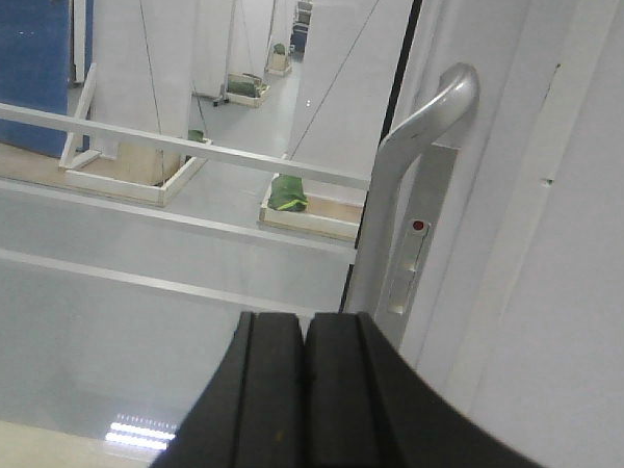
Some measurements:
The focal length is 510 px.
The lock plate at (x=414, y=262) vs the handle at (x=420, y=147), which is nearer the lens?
the handle
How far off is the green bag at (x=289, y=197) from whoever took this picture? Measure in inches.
16.9 in
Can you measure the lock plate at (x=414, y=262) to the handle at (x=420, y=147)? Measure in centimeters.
11.6 cm
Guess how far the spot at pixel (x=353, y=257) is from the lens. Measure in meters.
0.445 m
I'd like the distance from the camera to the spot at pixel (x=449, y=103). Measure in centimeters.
34.6 cm
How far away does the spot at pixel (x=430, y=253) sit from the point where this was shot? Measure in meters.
0.427 m
